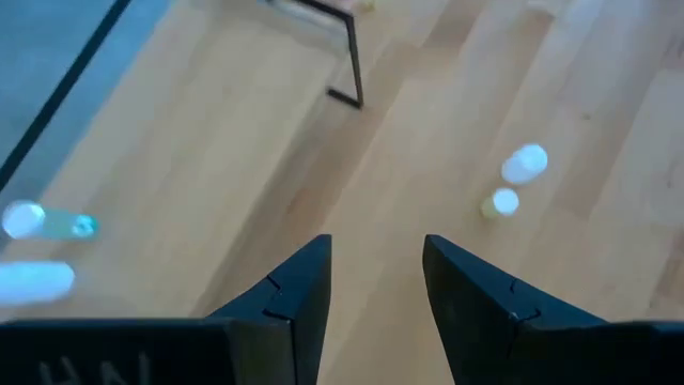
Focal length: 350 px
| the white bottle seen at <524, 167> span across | 3.5 centimeters |
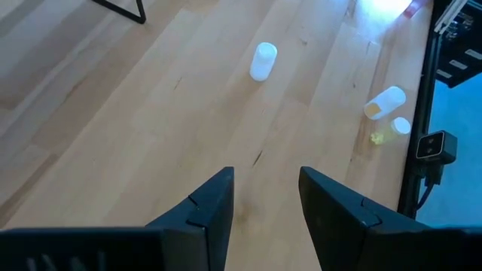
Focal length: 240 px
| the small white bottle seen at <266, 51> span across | 3.3 centimeters |
